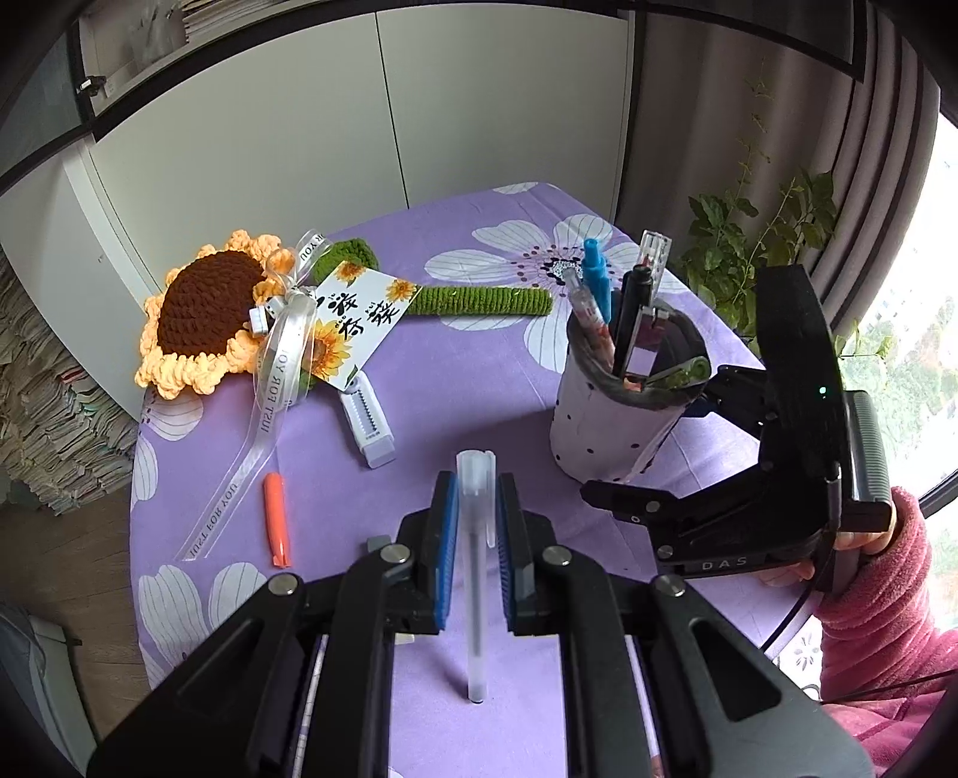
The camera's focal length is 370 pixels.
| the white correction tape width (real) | 2.6 centimetres |
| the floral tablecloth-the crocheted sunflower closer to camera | the crocheted sunflower |
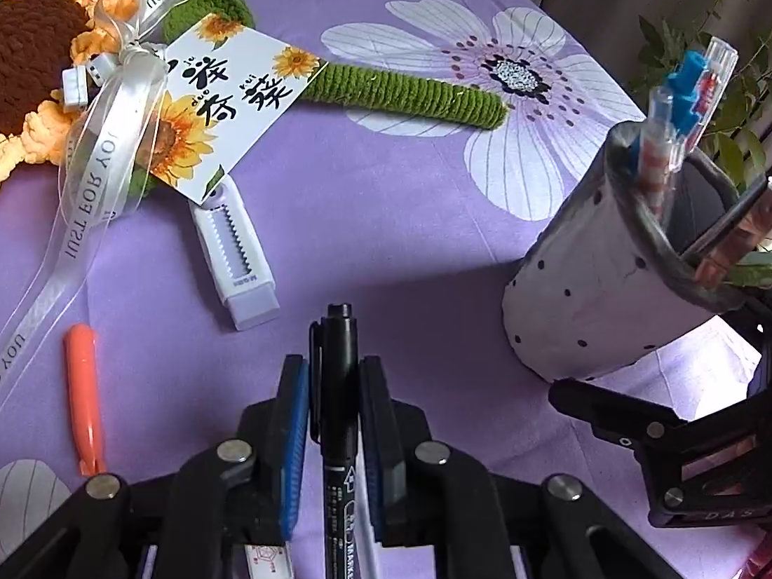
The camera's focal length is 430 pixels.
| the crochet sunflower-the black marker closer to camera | the black marker |
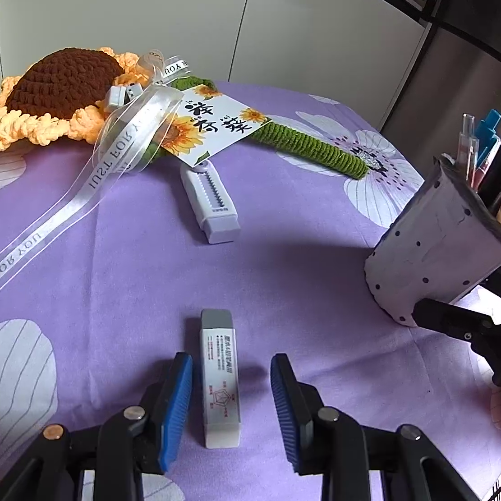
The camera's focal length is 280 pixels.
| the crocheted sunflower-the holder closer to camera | the holder |
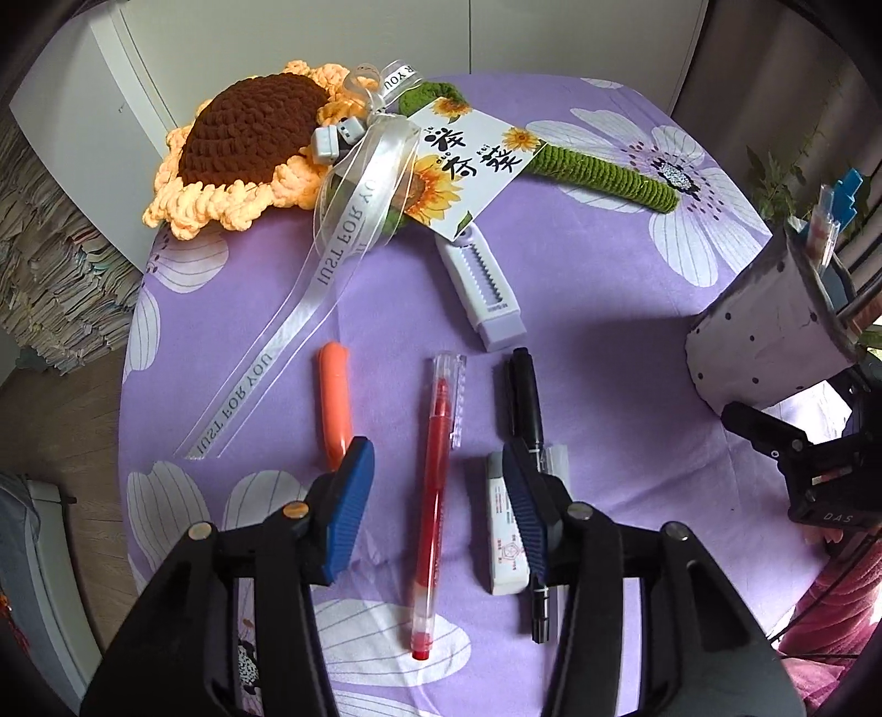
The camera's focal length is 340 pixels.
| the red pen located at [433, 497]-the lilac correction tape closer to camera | the red pen |
